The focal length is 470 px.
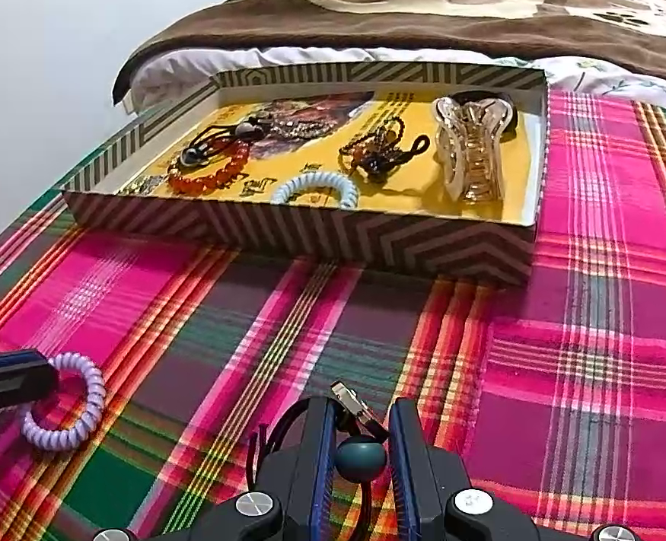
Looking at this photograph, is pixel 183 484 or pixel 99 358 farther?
pixel 99 358

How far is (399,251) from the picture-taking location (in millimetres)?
221

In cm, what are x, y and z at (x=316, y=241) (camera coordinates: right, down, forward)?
(-0.9, -1.5, 23.8)

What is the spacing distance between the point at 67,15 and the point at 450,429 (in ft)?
5.478

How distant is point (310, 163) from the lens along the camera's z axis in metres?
0.322

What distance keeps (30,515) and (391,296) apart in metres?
0.198

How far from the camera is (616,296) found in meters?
0.192

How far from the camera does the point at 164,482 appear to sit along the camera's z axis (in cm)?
16.2

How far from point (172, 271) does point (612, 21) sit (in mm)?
1030

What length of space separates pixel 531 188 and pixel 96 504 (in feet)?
0.926

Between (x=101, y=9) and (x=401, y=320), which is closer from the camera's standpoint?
(x=401, y=320)

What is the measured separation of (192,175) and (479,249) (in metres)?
0.234

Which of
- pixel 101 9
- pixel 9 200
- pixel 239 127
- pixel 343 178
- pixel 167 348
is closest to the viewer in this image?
pixel 167 348

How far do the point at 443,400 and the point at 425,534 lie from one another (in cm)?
10.3

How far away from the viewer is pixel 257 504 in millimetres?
76

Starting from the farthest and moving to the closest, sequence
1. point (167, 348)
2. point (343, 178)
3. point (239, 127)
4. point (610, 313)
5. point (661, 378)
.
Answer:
1. point (239, 127)
2. point (343, 178)
3. point (167, 348)
4. point (610, 313)
5. point (661, 378)

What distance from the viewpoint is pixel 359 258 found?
236 mm

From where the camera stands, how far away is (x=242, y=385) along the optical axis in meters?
0.193

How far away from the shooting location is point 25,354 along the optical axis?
0.188 meters

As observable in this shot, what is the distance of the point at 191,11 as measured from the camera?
5.499ft

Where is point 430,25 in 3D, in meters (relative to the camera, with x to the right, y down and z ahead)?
(0.175, -0.459, 0.775)

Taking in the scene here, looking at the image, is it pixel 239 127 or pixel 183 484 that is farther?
pixel 239 127

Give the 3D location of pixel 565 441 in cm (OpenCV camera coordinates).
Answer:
(8.4, 6.1, 14.7)
